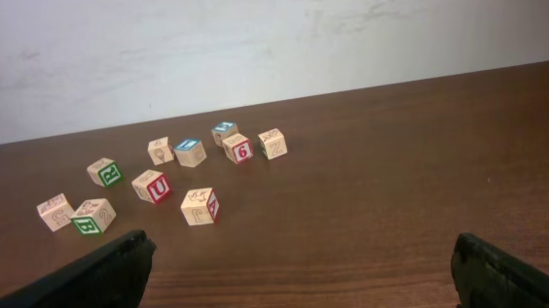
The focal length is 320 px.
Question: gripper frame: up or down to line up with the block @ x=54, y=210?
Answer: Down.

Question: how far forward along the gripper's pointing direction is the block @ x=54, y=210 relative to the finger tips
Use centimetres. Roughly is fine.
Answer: 24 centimetres.

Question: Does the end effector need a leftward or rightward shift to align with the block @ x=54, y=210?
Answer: Left.

